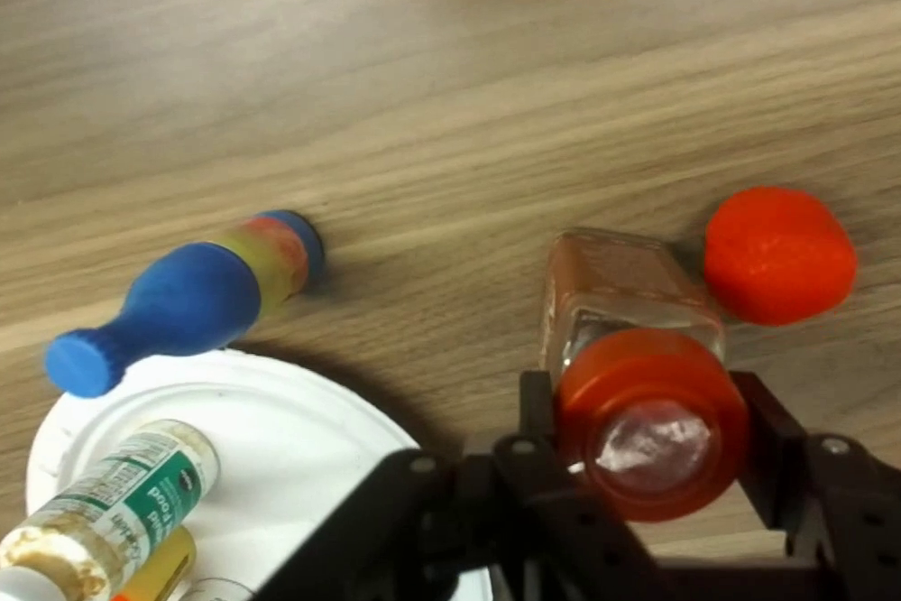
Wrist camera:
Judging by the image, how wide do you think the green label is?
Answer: Approx. 3.1 centimetres.
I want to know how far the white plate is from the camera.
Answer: Approx. 28.9 centimetres.
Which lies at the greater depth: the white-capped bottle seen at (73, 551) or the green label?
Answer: The green label.
